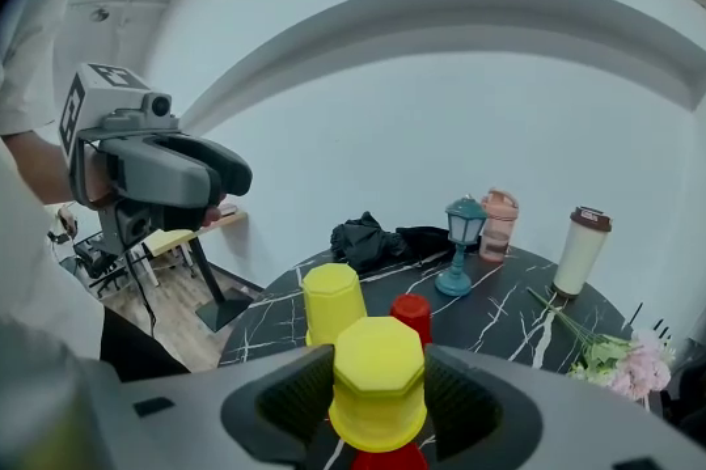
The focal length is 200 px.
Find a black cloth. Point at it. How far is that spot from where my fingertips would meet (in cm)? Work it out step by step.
Where the fingertips would meet: at (366, 345), depth ~ 10.7 cm
Black cloth: at (360, 244), depth ~ 46.7 cm
Ahead = object depth - fingertip depth = 46.7 - 10.7 = 36.0 cm
Right of the fingertips ~ -3.6 cm
Down from the fingertips ~ -7.3 cm
Total distance = sqrt(ahead**2 + right**2 + down**2) = sqrt(36.0**2 + (-3.6)**2 + (-7.3)**2) = 36.9 cm
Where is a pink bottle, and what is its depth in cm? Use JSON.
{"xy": [501, 206], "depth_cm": 42.9}
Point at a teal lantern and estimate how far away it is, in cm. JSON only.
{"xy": [465, 215], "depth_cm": 30.5}
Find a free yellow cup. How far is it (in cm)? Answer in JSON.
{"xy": [334, 304], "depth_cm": 15.5}
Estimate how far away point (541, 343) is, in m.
0.25
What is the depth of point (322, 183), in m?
0.83
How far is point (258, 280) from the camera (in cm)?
147.3
